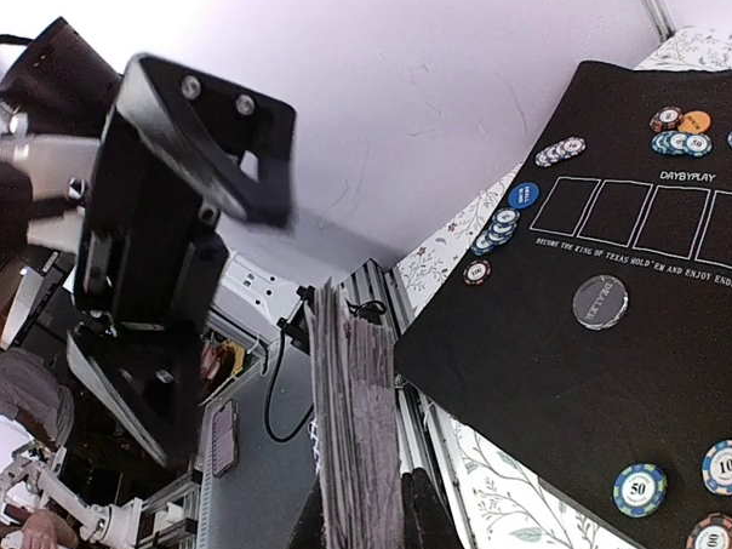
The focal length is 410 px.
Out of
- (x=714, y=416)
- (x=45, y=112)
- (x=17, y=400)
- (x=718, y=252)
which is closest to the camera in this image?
(x=45, y=112)

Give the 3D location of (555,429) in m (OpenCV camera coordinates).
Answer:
(0.176, 0.144, 0.338)

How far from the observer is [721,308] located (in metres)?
0.274

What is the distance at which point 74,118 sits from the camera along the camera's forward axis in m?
0.167

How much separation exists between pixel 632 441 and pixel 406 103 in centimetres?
54.5

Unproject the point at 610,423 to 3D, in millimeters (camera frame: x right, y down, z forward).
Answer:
(214, 131, 303)

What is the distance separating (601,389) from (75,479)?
3.459 m

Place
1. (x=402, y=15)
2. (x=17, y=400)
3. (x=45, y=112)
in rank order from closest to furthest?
(x=45, y=112)
(x=402, y=15)
(x=17, y=400)

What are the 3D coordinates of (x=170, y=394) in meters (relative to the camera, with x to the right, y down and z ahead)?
(-0.076, 0.046, 0.143)

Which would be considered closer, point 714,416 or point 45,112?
point 45,112

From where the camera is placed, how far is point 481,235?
22.31 inches

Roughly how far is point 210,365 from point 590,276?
81.4cm

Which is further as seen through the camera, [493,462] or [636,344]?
[493,462]

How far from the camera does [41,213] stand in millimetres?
138

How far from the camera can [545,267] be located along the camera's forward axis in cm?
46.1

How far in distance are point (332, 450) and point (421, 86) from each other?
618mm

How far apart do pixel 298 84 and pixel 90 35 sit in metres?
0.346

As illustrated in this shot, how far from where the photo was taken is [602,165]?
478 millimetres

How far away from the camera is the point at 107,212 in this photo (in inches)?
5.52

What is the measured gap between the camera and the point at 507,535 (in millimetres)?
307

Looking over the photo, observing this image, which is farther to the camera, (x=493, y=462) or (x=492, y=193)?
(x=492, y=193)

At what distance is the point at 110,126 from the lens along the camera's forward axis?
124 millimetres

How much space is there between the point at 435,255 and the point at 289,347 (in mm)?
346
